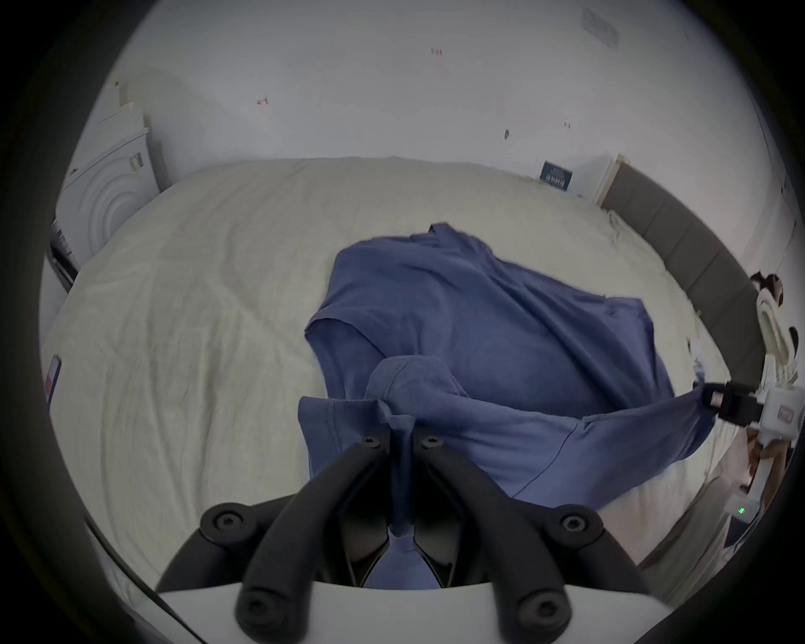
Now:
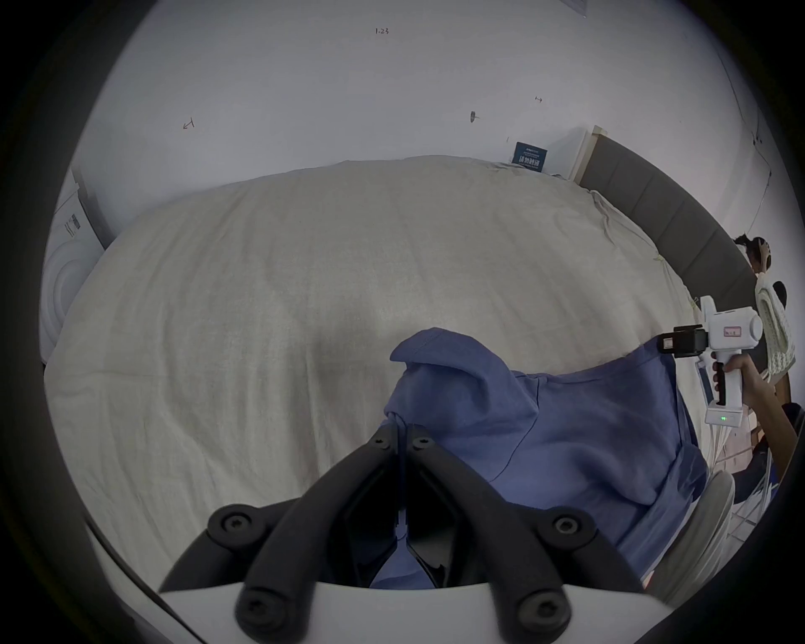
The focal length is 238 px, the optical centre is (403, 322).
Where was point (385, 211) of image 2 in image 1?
[420, 192]
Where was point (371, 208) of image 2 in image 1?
[409, 188]
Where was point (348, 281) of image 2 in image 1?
[385, 224]
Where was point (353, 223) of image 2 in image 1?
[394, 194]
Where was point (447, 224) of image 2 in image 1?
[468, 207]
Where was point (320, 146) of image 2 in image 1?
[373, 141]
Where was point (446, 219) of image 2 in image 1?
[468, 204]
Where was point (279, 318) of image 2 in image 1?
[329, 236]
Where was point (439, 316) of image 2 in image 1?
hidden
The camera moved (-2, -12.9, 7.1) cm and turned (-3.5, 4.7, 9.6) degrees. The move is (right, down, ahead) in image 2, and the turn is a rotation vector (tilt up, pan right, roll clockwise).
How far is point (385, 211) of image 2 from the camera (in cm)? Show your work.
Same point in image 1: (420, 192)
Lens distortion: too large to triangulate
Estimated depth: about 42.0 cm
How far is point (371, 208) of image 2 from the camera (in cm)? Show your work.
Same point in image 1: (409, 188)
Lens distortion: too large to triangulate
Estimated depth: about 42.5 cm
